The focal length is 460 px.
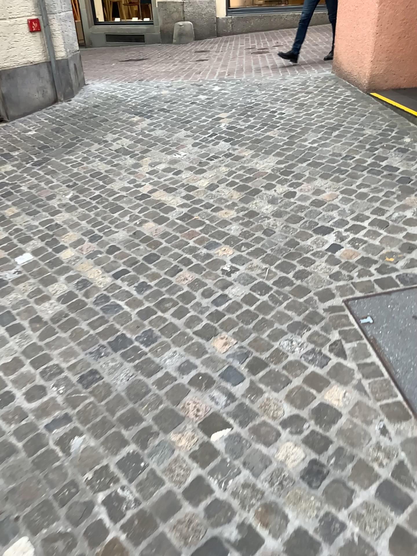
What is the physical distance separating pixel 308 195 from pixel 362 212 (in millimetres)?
402

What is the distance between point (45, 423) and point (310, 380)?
1.03m

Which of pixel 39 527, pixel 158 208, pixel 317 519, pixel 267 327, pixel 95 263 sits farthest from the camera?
pixel 158 208

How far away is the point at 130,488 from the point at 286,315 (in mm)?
998

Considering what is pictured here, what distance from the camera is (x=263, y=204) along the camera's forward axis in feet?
9.80

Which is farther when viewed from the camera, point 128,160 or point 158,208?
point 128,160

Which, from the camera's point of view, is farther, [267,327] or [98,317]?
[98,317]

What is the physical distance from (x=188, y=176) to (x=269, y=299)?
63.0 inches

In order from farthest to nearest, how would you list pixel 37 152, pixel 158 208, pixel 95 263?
pixel 37 152
pixel 158 208
pixel 95 263

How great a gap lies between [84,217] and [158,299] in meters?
1.17

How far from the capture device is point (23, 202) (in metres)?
3.55

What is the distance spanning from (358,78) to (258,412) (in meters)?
4.20

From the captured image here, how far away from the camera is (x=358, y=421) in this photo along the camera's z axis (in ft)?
5.28

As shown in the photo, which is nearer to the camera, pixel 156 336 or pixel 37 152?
pixel 156 336

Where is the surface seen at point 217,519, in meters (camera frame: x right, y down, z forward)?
(0.03, 0.74, 1.40)

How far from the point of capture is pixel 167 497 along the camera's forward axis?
1.47 meters

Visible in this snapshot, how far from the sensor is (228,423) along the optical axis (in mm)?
1676

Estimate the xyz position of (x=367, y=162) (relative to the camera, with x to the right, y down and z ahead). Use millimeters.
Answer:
(1122, -767, 3266)

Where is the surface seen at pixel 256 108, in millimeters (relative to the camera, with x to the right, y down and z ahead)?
(481, -1615, 4590)

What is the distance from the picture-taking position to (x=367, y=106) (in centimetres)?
422

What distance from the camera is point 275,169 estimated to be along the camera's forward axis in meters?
3.38

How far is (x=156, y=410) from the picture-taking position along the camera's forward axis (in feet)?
5.79

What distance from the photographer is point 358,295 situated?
215 centimetres
